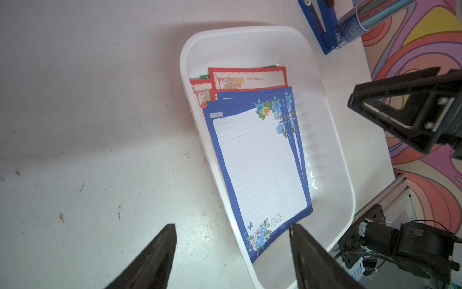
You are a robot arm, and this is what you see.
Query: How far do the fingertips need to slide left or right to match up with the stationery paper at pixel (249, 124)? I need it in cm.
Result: Probably 3.3 centimeters to the right.
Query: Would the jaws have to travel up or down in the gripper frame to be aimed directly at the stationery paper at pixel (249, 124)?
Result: To aim directly at the stationery paper at pixel (249, 124), the end effector must shift, in its own frame, down.
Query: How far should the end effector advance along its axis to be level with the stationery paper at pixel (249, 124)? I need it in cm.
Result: 22.0 centimeters along the approach axis.
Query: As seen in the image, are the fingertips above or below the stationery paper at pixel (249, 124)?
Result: The fingertips appear below the stationery paper at pixel (249, 124) in the image.
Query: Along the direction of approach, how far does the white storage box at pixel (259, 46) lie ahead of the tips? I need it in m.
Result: I'd say 0.259 meters.
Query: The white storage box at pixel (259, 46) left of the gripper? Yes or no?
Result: no
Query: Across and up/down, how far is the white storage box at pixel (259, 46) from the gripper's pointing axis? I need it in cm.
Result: It's 4.7 centimeters to the right and 10.0 centimeters up in the gripper's frame.
